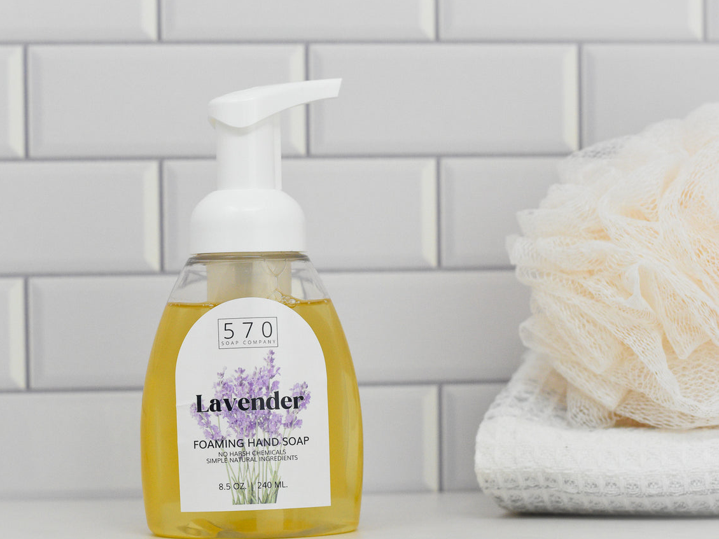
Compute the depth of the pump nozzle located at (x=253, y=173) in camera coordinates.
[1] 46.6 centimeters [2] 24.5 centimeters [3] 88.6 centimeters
1
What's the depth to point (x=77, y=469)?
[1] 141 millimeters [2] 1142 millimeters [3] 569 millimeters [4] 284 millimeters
3
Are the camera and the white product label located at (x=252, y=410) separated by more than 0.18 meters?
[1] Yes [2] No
1
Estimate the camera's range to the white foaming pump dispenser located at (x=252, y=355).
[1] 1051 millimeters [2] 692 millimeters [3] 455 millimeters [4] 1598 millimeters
3
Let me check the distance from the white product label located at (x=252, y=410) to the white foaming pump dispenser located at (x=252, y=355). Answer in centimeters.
2.0 centimeters
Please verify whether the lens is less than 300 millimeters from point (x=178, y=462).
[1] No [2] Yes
1
